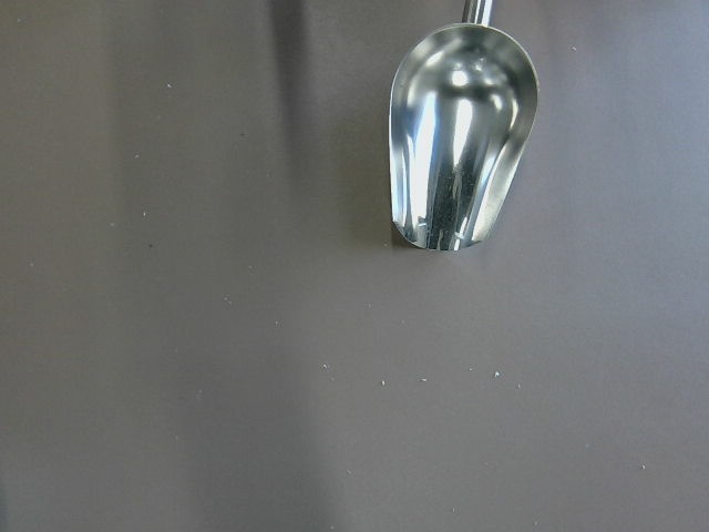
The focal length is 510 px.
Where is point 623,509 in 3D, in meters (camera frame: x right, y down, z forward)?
(0.187, 0.171, 0.356)

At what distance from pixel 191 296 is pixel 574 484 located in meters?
0.30

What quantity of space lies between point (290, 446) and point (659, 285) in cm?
28.6

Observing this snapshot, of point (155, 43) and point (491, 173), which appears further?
point (155, 43)

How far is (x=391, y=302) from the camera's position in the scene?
14.36 inches

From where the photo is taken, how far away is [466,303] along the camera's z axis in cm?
36.5

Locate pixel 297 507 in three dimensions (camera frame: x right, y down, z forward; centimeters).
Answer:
(-4.1, 16.8, 35.5)

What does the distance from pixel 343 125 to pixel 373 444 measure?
229 millimetres

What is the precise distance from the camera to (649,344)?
364mm

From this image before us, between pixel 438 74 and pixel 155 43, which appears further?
pixel 155 43

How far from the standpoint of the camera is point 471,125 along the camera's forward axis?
0.35m

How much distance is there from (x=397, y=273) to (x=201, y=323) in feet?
0.47

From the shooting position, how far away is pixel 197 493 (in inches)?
13.99

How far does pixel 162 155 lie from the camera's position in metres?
0.37

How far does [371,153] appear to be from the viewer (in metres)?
0.37

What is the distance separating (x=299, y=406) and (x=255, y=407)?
1.22 inches

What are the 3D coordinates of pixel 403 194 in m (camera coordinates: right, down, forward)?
(0.033, -0.048, 0.349)

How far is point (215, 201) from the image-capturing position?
0.37 metres

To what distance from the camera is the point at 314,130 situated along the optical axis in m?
0.37

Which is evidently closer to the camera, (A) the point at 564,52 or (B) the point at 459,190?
(B) the point at 459,190

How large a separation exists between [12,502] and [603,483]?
412 mm
